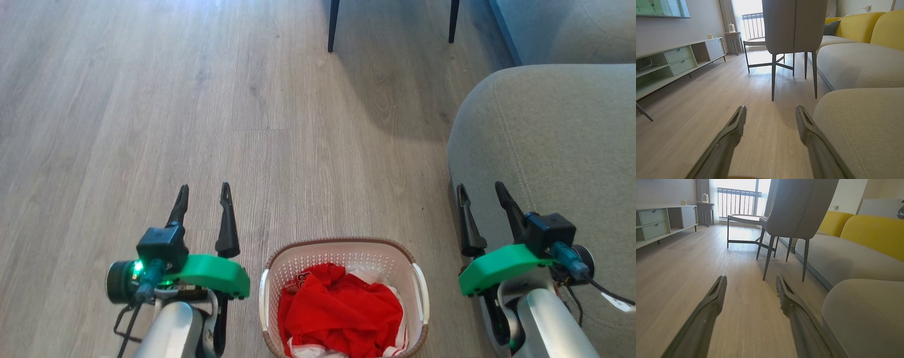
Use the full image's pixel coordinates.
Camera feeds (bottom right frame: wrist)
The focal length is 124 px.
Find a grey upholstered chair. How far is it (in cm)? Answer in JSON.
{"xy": [796, 205], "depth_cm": 87.2}
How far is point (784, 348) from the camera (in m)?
0.60
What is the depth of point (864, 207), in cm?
186.2
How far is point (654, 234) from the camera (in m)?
1.41
